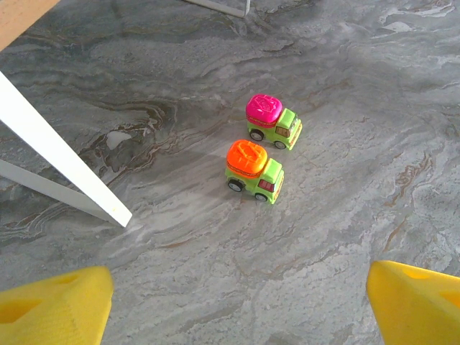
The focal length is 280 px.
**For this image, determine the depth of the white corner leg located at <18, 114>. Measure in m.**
Depth: 0.102 meters.

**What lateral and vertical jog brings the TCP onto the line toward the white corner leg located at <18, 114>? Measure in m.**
Move 0.081 meters to the left and 0.047 meters up.

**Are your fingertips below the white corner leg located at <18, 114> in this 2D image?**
Yes.

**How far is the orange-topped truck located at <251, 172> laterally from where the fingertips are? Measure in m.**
Looks like 0.011 meters to the right.

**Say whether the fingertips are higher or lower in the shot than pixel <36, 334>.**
In the shot, the fingertips appear higher than pixel <36, 334>.

